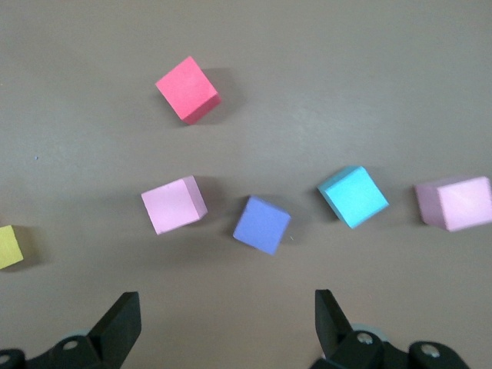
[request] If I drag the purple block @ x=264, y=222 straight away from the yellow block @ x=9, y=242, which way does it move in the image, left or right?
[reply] Right.
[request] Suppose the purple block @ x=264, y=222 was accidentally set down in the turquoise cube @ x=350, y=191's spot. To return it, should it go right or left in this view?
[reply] Left.
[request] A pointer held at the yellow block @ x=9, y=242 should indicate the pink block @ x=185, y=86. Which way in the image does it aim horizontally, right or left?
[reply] Right.
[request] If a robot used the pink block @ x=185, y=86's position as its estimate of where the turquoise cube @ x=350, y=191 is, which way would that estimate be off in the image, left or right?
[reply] Left.
